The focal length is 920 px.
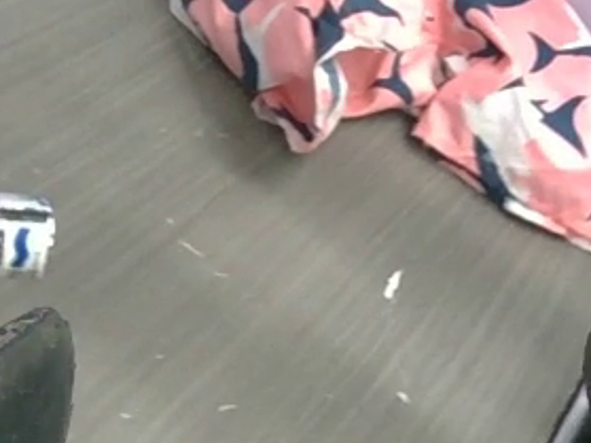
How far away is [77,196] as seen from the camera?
601 mm

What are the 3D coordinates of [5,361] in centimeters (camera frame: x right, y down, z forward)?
(-3.7, 1.8, 12.1)

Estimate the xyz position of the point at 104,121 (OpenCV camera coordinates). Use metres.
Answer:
(-0.132, -0.070, 0.647)

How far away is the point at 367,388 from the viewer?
596 mm

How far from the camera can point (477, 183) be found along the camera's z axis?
0.751 metres

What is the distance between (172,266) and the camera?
0.596 meters

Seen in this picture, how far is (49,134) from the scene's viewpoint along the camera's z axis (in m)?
0.624

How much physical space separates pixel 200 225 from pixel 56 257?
101 mm

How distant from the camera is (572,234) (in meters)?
0.754

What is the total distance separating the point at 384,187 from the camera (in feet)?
2.349

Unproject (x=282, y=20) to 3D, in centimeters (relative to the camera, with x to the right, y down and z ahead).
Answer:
(-0.8, -14.0, 63.7)

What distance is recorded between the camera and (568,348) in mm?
688

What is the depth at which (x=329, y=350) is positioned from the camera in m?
0.603

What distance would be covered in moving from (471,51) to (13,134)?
380 millimetres

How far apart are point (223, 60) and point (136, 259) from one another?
0.214 metres

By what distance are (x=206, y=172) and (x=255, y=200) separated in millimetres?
40
